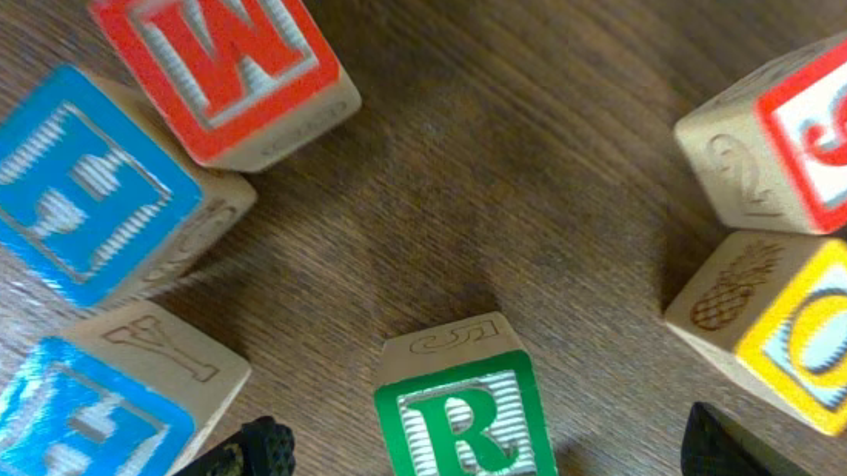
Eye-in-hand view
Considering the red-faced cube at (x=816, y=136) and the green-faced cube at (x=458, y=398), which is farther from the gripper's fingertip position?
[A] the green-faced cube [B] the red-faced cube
[B] the red-faced cube
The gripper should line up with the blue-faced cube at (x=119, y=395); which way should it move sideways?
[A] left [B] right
[A] left
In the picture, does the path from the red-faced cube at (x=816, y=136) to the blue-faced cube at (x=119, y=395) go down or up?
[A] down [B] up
[A] down
